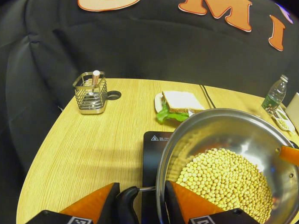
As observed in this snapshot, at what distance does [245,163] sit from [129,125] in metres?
0.278

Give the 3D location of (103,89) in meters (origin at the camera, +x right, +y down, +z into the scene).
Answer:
(-0.123, -0.073, 0.352)

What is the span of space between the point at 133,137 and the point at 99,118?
0.117 meters

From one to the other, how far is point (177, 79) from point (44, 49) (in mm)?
637

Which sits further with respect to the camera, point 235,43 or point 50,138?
point 235,43

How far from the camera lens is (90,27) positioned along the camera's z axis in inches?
15.30

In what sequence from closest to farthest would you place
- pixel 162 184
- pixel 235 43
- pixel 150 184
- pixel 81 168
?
pixel 162 184
pixel 150 184
pixel 81 168
pixel 235 43

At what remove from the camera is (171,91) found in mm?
431

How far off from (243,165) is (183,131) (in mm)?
152

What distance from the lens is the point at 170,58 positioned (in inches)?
18.92

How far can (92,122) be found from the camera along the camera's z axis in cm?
32.9

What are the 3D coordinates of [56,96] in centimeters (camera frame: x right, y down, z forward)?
(-49.7, -11.0, 61.7)

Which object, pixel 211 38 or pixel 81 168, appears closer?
pixel 81 168

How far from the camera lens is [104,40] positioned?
429mm

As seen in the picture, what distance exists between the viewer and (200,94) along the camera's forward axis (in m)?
0.505

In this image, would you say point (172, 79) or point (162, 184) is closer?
point (162, 184)

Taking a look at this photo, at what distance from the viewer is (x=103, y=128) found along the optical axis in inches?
12.40

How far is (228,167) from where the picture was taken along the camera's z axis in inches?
7.20

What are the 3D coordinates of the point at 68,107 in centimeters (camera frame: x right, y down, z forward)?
(-25.5, -2.2, 38.1)

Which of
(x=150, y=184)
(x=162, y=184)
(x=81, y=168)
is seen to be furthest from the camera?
(x=81, y=168)

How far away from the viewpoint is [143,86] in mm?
507

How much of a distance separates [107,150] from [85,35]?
18.99 inches

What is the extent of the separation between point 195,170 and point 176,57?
0.444m
